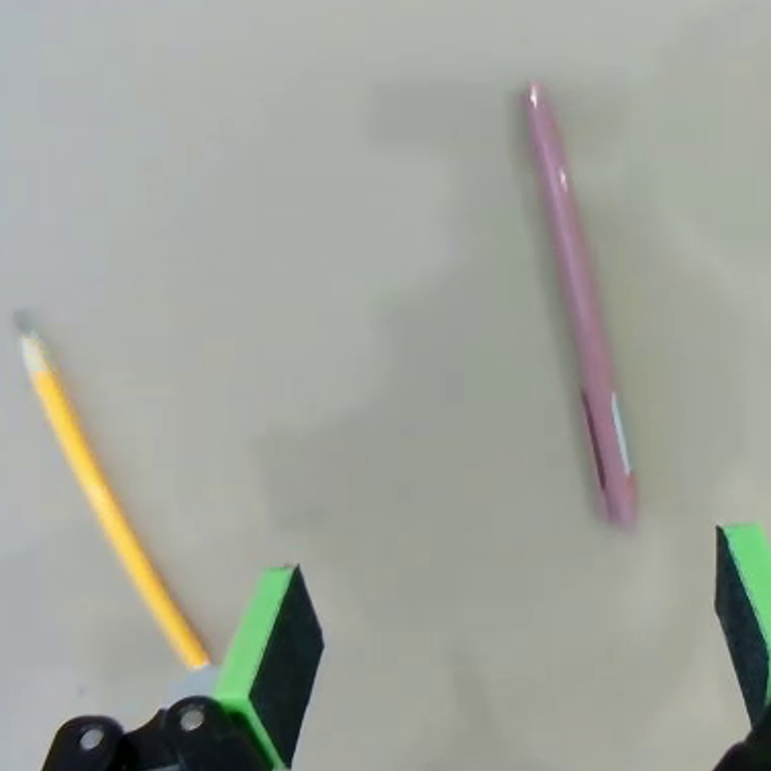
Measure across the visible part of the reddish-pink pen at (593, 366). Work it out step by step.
True size ≈ 14.4 cm
Opposite edges: (539, 87), (624, 526)
Size in pixels = √((624 − 539)² + (526 − 87)²) = 447 px
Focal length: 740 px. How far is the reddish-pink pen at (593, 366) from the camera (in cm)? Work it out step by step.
Distance from the camera = focal length × true size / size in pixels = 740 × 14.4 / 447 = 23.8 cm
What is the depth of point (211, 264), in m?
0.226
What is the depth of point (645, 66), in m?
0.217
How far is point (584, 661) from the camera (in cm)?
25.1
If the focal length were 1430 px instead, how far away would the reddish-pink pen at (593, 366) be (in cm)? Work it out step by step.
Distance from the camera = focal length × true size / size in pixels = 1430 × 14.4 / 447 = 46.1 cm
